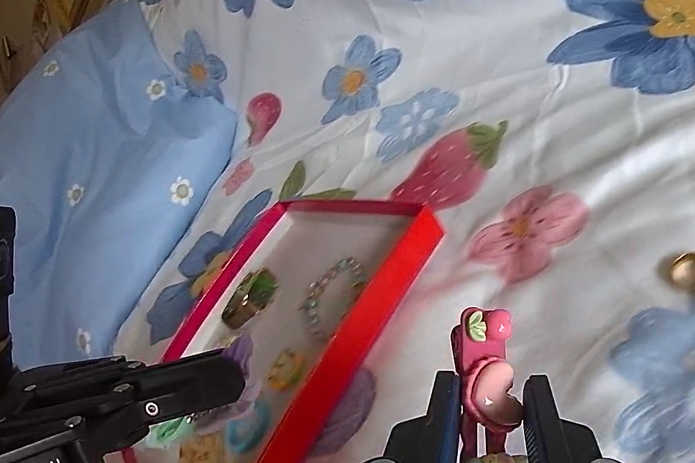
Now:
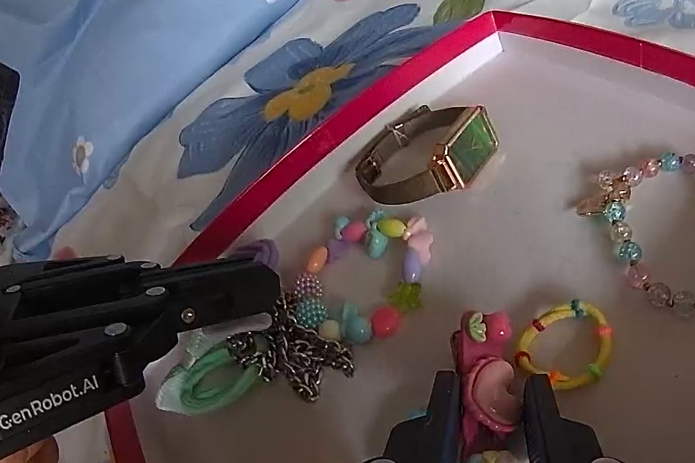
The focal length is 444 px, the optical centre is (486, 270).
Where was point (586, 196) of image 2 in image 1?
[308, 299]
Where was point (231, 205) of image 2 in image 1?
[170, 348]
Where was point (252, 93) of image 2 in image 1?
[184, 279]
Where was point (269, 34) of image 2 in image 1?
[189, 232]
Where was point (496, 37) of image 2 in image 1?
[287, 216]
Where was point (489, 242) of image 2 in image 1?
[270, 335]
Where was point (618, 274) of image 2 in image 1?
[311, 332]
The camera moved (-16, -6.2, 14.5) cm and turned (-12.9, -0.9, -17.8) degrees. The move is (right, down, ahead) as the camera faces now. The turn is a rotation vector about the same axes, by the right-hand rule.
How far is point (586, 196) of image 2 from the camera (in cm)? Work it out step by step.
In image 1: (308, 299)
Lens distortion: too large to triangulate
Depth ≈ 16.9 cm
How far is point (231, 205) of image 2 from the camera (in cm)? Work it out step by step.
In image 1: (170, 348)
Lens distortion: too large to triangulate
Depth ≈ 17.9 cm
